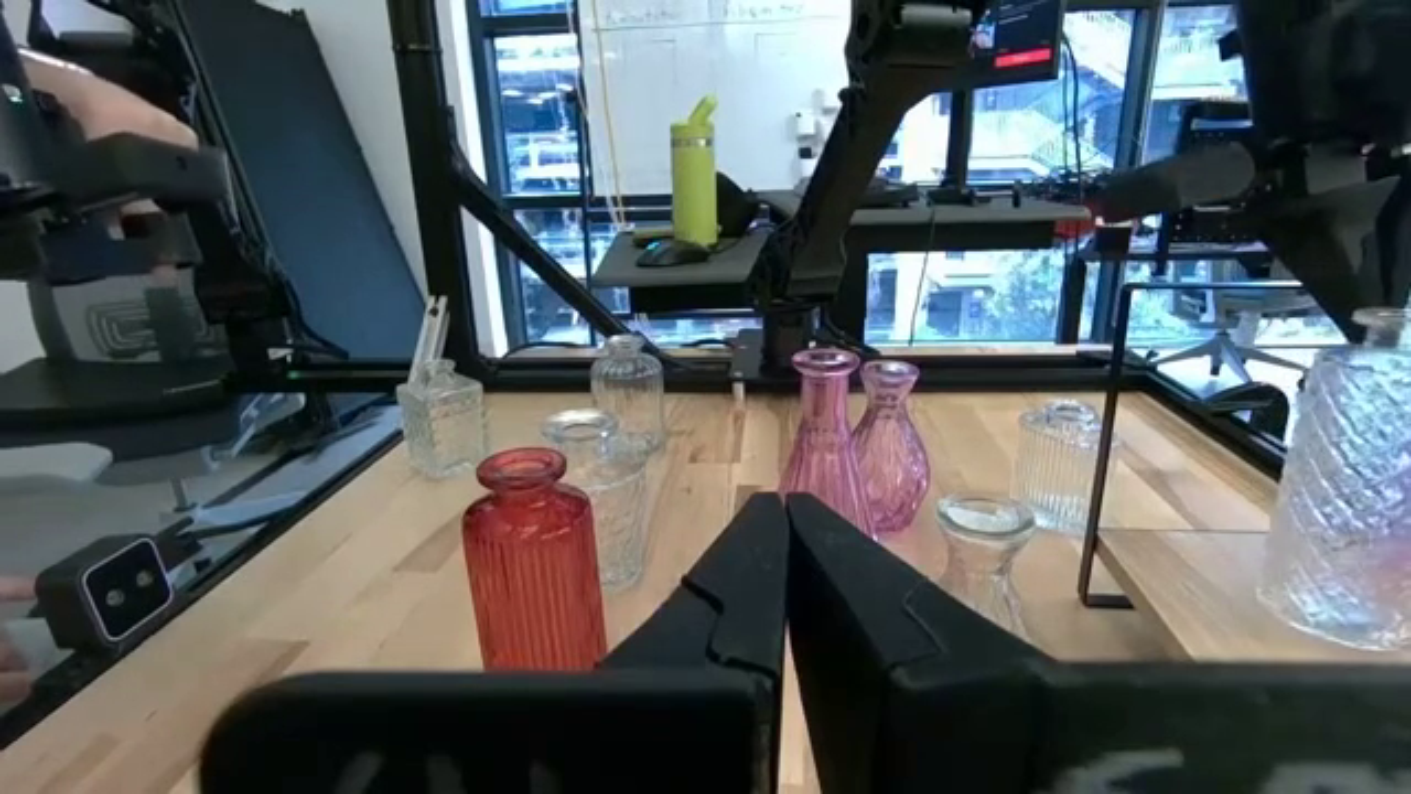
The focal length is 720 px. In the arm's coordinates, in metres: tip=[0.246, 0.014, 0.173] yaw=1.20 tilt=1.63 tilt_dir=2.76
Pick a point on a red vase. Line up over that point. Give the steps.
Red vase: pixel (525, 528)
Spot straight below the gripper: below the image
Offset right in the image ≈ -0.086 m
Offset up in the image ≈ 0.148 m
Image right, in the arm's axes = (cos(yaw), sin(yaw)) = (cos(1.20), sin(1.20)) = (0.362, 0.932)
Image up, in the arm's axes = (-sin(yaw), cos(yaw)) = (-0.932, 0.362)
Move = offset right × image right + offset up × image up = -0.086 × (0.362, 0.932) + 0.148 × (-0.932, 0.362) = (-0.169, -0.027) m
Target = tip + move = (0.246, 0.014) + (-0.169, -0.027) = (0.077, -0.013) m
Length of the move = √((-0.169)² + (-0.027)²) = 0.171 m
Lined up already (within 0.02 m)? 0.171 ≥ 0.02, so no
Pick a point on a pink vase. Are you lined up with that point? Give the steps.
Pink vase: pixel (894, 464)
Spot straight below the gripper: below the image
Offset right in the image ≈ 0.101 m
Offset up in the image ≈ 0.336 m
Image right, in the arm's axes = (cos(yaw), sin(yaw)) = (cos(1.20), sin(1.20)) = (0.362, 0.932)
Image up, in the arm's axes = (-sin(yaw), cos(yaw)) = (-0.932, 0.362)
Move = offset right × image right + offset up × image up = 0.101 × (0.362, 0.932) + 0.336 × (-0.932, 0.362) = (-0.277, 0.216) m
Target = tip + move = (0.246, 0.014) + (-0.277, 0.216) = (-0.031, 0.230) m
Length of the move = √((-0.277)² + 0.216²) = 0.351 m
Lined up (within 0.02 m)? 0.351 ≥ 0.02, so no
